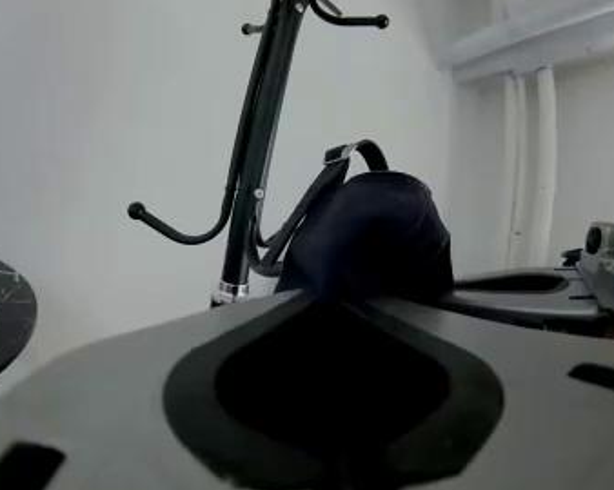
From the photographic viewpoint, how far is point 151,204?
0.824 m

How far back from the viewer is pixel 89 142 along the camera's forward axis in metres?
0.692

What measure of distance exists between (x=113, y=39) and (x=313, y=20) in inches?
30.96

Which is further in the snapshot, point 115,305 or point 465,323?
point 115,305

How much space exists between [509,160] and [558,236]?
46.4 centimetres

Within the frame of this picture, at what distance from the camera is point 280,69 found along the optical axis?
0.279 meters

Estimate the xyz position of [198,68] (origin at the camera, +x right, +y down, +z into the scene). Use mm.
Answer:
(-385, -577, 766)

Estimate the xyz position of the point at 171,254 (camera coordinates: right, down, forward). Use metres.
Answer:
(-0.444, 0.049, 0.889)

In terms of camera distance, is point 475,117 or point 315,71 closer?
point 315,71

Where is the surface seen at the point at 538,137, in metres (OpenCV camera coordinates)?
(1.165, -0.458, 1.033)

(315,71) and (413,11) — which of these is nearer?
(315,71)

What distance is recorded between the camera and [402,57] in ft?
3.632

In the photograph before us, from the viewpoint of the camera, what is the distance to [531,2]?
0.825m

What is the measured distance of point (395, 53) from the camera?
3.553 ft

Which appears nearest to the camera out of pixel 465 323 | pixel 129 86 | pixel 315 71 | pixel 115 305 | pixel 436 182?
pixel 465 323

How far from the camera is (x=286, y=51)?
0.900ft

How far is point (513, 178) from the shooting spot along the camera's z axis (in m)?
1.149

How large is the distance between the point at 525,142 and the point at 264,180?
146.1cm

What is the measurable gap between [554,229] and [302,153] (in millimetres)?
1296

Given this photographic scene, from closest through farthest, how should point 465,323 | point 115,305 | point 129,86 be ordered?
1. point 465,323
2. point 129,86
3. point 115,305

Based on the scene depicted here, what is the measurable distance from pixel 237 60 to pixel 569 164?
166.7cm

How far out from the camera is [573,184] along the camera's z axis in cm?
102.9

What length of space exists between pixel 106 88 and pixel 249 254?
2.719 ft
